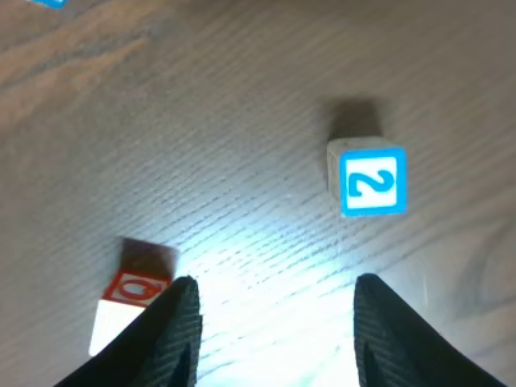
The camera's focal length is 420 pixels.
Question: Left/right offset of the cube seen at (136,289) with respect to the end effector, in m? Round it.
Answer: left by 0.07

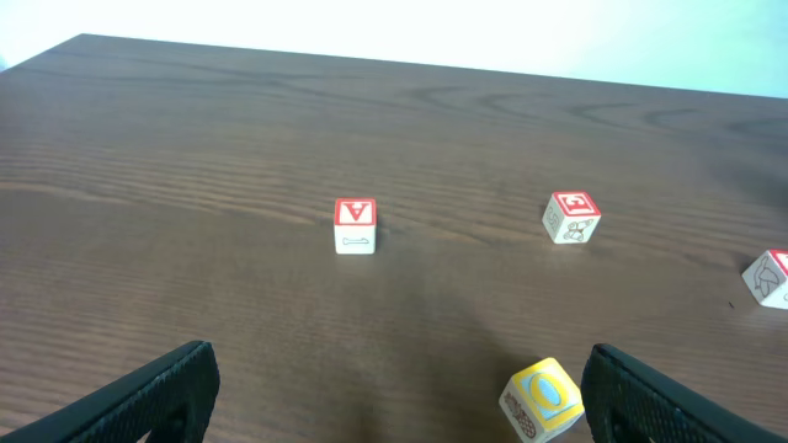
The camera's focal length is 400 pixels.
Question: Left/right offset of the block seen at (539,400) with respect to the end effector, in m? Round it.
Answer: right by 0.07

